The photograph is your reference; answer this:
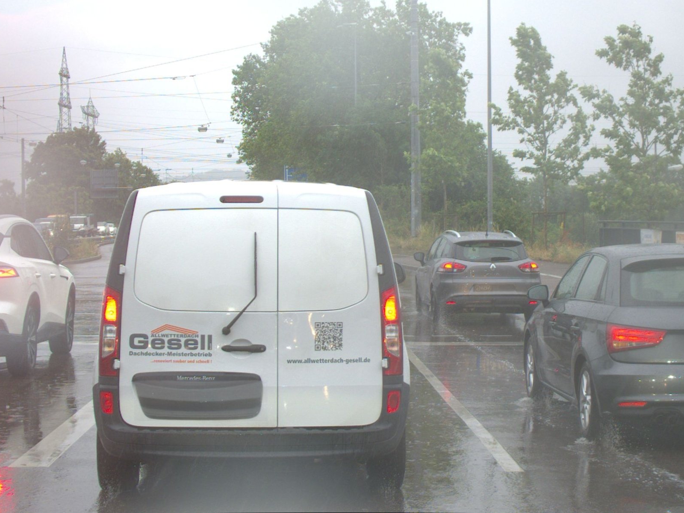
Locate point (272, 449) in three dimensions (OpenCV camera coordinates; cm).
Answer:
(-36, 99, 758)

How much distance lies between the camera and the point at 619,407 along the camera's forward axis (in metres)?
9.74

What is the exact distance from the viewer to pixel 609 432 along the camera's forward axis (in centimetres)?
975

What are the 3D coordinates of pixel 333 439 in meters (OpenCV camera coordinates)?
(-0.05, 0.94, 7.60)

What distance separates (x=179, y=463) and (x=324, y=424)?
2.54 ft

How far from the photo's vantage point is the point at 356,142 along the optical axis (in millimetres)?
77015

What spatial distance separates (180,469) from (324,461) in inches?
29.3

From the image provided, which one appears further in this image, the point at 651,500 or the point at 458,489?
the point at 651,500

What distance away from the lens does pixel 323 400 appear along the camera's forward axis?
7.64 m

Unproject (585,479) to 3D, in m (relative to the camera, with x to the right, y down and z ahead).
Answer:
(1.59, 1.45, 9.58)

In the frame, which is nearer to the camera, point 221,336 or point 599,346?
point 221,336

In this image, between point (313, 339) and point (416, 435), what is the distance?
0.75m

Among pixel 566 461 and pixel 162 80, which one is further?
pixel 566 461

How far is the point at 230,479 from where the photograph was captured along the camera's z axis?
7.60 m

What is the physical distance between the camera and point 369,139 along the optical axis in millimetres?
76465

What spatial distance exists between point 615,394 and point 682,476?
2.23 ft

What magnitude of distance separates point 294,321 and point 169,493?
43.6 inches

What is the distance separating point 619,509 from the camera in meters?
9.78

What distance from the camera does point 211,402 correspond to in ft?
25.1

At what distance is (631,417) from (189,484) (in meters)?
3.46

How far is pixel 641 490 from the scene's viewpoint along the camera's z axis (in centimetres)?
894
